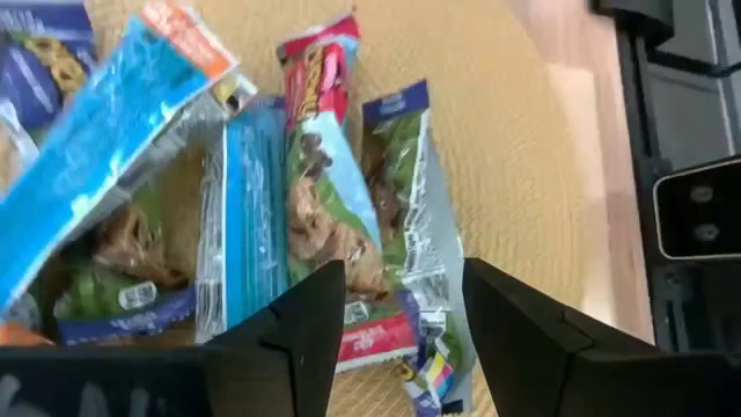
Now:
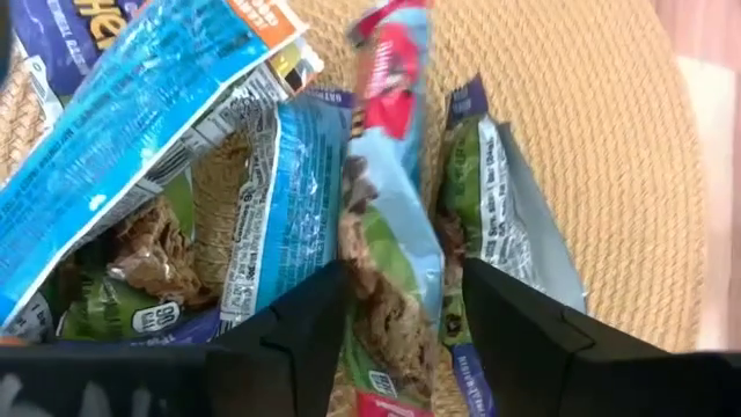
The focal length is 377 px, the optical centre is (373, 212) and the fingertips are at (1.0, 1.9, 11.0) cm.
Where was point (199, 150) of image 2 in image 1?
[160, 160]
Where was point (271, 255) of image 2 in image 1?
[233, 230]
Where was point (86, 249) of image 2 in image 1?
[70, 248]
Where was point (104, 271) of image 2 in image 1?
[89, 260]
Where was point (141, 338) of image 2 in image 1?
[127, 315]
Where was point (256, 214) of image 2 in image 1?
[216, 200]
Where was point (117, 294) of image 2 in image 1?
[102, 277]
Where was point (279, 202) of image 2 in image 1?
[234, 188]
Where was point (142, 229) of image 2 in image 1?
[118, 225]
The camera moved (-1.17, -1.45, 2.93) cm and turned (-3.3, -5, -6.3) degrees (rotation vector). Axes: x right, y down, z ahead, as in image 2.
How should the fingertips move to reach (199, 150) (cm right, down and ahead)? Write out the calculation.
Same point in image 1: (160, 160)
Lens distortion: small
With the camera's turn undone = (160, 160) rotated by (3.3, 5, 6.3) degrees = (207, 120)
Parallax in y = 120 - 150 = -30 px
Pixels from centre = 120 - 212 = -92 px
Depth = (focal length · move down - pixels from centre · move ahead) / parallax = (377 · (-1.45) - (-92) · 2.93) / (-30) = (-546.65 - (-269.56)) / (-30) = -277.09 / (-30) = 9.2 cm
Right of the camera = (x - centre x) · depth / focal length = (199 - 373) · 9.2 / 377 = -4.2 cm
Down from the camera = (y - centre y) · depth / focal length = (150 - 212) · 9.2 / 377 = -1.5 cm
From the fingertips = (right, down, depth) - fingertips = (-4.2, -1.5, 9.2) - (1.0, 1.9, 11.0) = (-5.2, -3.4, -1.8) cm
Between the fingers? no
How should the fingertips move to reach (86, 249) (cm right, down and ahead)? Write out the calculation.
Same point in image 1: (70, 248)
Lens distortion: small
With the camera's turn undone = (70, 248) rotated by (3.3, 5, 6.3) degrees = (120, 195)
Parallax in y = 195 - 249 = -54 px
Pixels from centre = 195 - 212 = -17 px
Depth = (focal length · move down - pixels from centre · move ahead) / parallax = (377 · (-1.45) - (-17) · 2.93) / (-54) = (-546.65 - (-49.81)) / (-54) = -496.84 / (-54) = 9.2 cm
Right of the camera = (x - centre x) · depth / focal length = (86 - 373) · 9.2 / 377 = -7.0 cm
Down from the camera = (y - centre y) · depth / focal length = (249 - 212) · 9.2 / 377 = 0.9 cm
From the fingertips = (right, down, depth) - fingertips = (-7.0, 0.9, 9.2) - (1.0, 1.9, 11.0) = (-8.0, -1.0, -1.8) cm
Between the fingers? no
